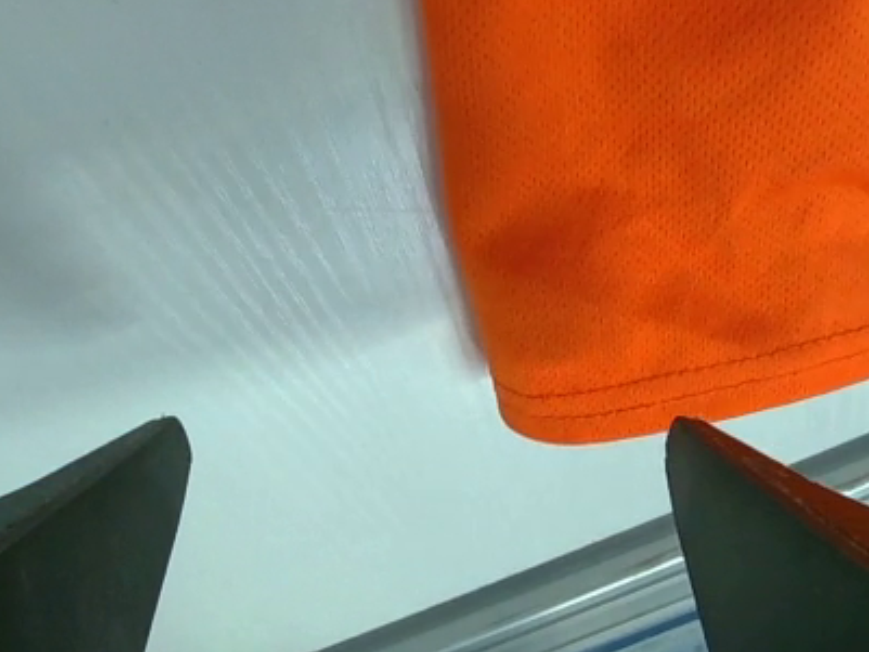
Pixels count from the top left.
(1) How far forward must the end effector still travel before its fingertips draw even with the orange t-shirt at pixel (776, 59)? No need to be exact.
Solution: 4 centimeters.
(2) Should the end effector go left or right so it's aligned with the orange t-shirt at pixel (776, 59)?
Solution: The orange t-shirt at pixel (776, 59)? right.
